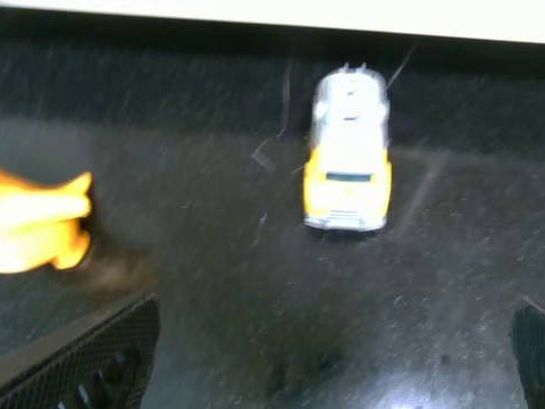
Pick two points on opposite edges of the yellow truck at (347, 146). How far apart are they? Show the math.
Physical size: about 11.8 cm
Edge pixels: (347, 65), (347, 230)
Apparent size = 230 - 65 = 165 px
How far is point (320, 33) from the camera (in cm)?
38.4
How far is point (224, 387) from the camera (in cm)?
24.2
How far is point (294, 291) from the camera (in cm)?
26.9
